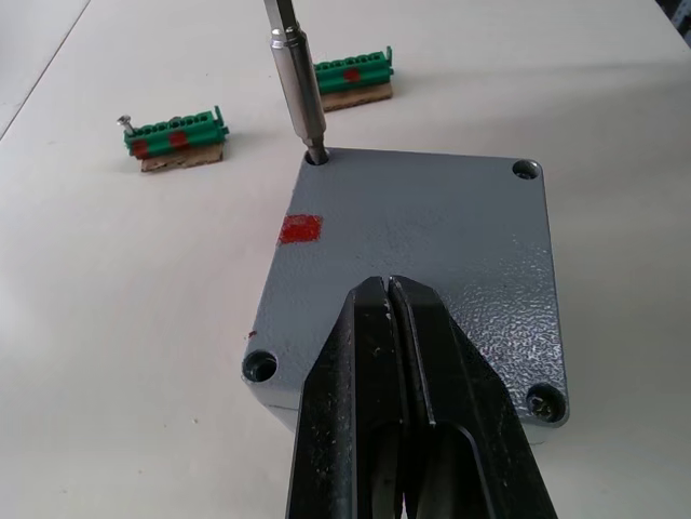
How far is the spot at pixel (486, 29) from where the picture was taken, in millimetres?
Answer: 267
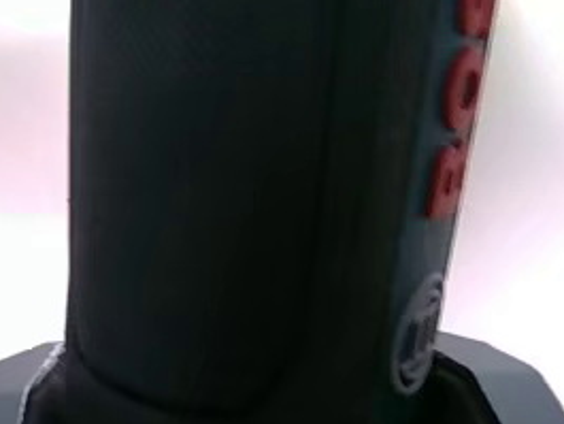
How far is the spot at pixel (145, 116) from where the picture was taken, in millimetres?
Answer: 62
